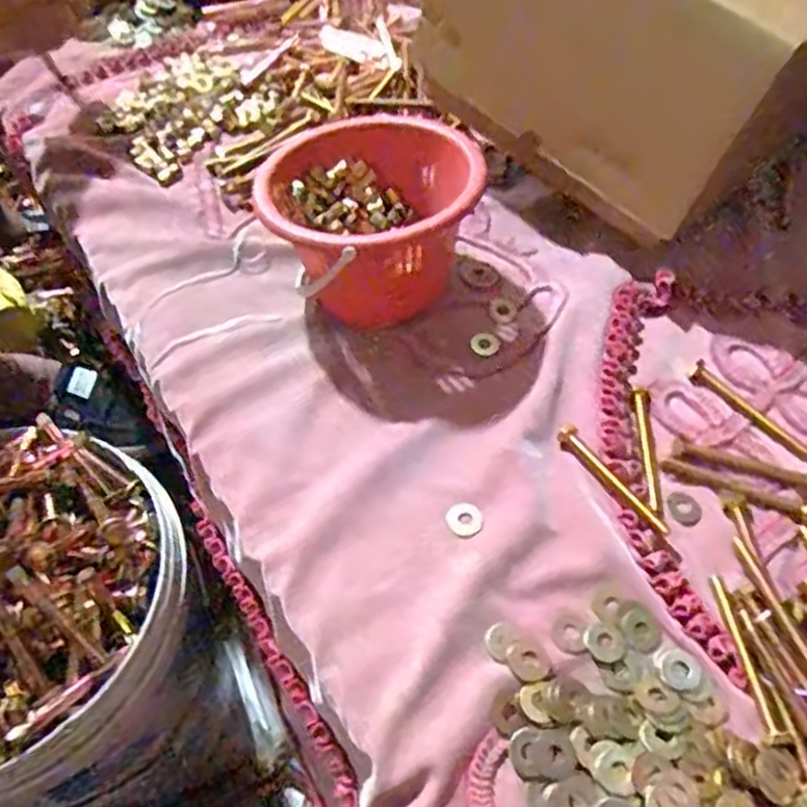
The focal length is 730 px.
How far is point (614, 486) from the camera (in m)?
0.514
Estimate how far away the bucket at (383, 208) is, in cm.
59.1
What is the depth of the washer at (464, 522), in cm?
50.3
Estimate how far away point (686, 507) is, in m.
0.506
